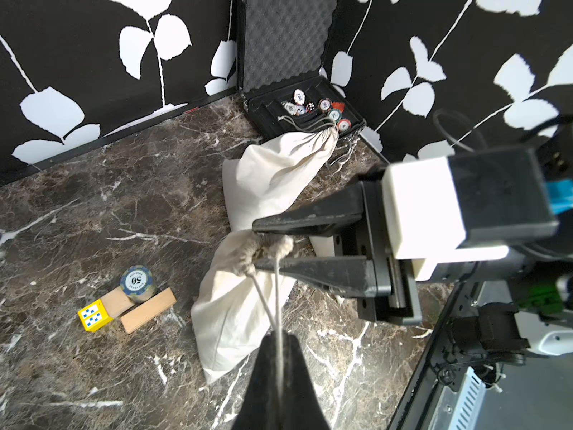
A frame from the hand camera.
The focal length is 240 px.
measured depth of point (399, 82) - 64.8 centimeters
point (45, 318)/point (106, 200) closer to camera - point (45, 318)
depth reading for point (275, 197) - 43.6 centimeters
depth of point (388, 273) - 15.4 centimeters
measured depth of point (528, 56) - 47.3 centimeters
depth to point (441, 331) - 51.9 centimeters
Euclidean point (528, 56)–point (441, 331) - 53.9 centimeters
